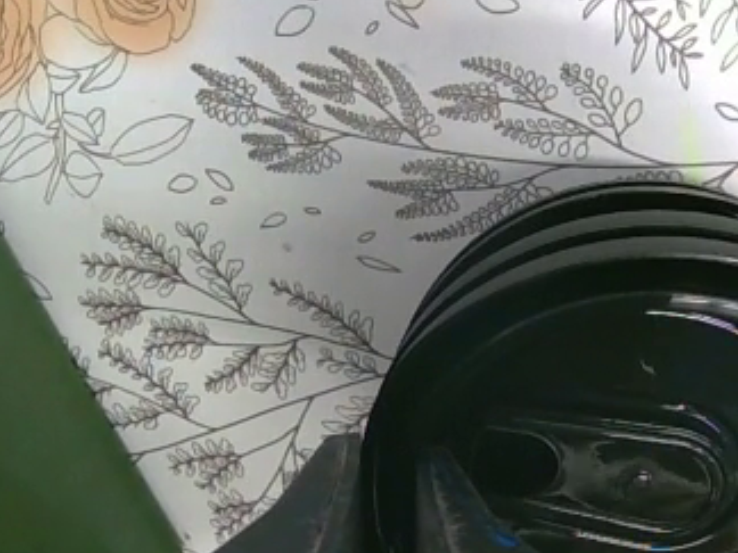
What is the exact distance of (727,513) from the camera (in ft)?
0.450

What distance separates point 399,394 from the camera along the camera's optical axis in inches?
5.21

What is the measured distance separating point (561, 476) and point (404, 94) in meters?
0.081

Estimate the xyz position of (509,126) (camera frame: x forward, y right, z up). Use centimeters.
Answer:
(17.5, 2.7, 2.9)

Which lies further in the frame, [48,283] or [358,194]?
[48,283]

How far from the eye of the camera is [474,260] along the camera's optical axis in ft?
0.496

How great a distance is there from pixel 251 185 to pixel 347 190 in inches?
0.82

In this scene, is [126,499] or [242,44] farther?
[126,499]

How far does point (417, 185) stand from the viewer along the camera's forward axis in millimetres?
182

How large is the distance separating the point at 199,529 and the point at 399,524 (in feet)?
0.319

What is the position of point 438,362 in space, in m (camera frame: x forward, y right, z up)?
(0.130, 0.010, -0.013)

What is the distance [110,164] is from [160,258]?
0.074 ft

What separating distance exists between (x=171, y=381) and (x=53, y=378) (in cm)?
2.6

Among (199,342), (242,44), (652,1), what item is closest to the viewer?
(652,1)

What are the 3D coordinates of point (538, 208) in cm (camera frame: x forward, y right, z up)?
(15.9, 3.0, 1.2)

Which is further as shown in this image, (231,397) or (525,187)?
(231,397)

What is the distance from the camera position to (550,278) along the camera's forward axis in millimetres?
123

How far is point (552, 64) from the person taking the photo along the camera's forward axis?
17.0 centimetres

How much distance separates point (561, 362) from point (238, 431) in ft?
0.328

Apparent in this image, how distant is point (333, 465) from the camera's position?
0.412ft

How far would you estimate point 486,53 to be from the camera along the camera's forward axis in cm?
17.2

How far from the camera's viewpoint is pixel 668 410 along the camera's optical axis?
13.3 centimetres

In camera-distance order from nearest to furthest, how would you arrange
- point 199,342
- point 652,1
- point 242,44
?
1. point 652,1
2. point 242,44
3. point 199,342
